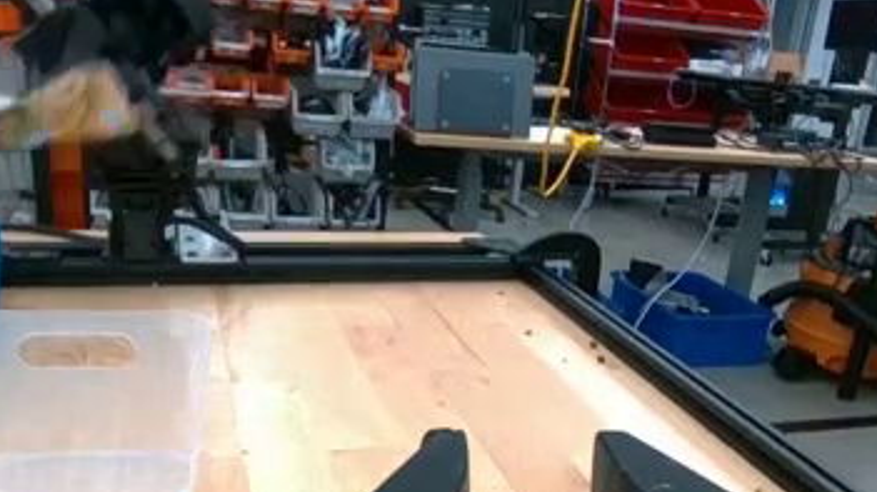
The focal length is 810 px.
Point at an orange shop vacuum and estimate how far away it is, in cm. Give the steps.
Pixel: (863, 293)
Endpoints: (844, 227), (861, 384)
Size in the image = √((861 - 844)² + (384 - 227)²) = 158 px
Physical size ≈ 53.2 cm
Depth = focal length · physical size / size in the image = 810 · 53.2 / 158 = 272.7 cm
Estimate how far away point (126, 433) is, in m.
0.446
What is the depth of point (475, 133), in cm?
239.8
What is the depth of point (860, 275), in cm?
262.3
